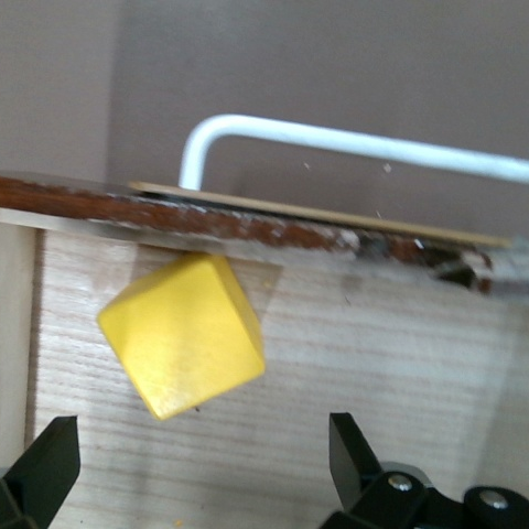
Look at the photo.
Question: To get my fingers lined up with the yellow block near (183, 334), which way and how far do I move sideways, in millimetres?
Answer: 7 millimetres to the left

